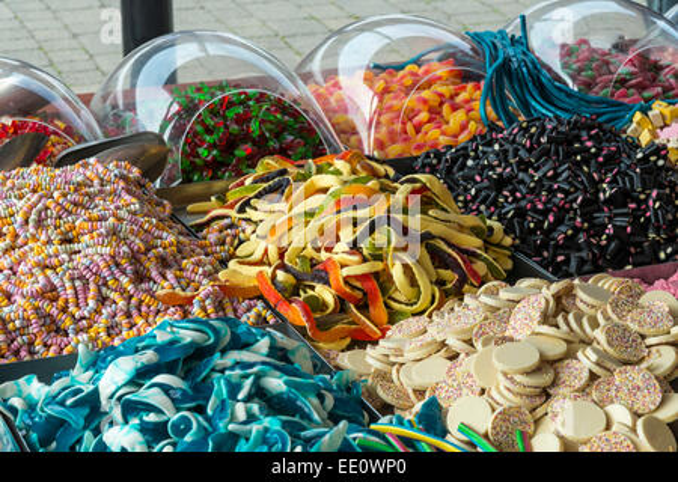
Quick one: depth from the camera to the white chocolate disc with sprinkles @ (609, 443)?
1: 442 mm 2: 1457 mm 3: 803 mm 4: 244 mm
3
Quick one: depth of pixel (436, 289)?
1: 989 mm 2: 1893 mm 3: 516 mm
1
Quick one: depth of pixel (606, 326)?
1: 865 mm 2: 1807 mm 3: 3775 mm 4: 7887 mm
1
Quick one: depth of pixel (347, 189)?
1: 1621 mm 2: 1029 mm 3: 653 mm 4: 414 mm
2
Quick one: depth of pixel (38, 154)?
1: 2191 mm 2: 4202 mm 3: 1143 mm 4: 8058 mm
3
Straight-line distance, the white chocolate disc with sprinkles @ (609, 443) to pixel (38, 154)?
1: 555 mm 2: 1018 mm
1
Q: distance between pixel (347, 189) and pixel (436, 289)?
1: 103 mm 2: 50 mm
1
